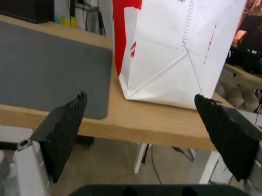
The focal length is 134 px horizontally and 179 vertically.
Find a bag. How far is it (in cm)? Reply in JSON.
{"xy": [169, 54], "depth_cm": 24.5}
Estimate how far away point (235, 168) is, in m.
0.084
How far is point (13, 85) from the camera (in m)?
0.225
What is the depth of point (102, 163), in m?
1.078
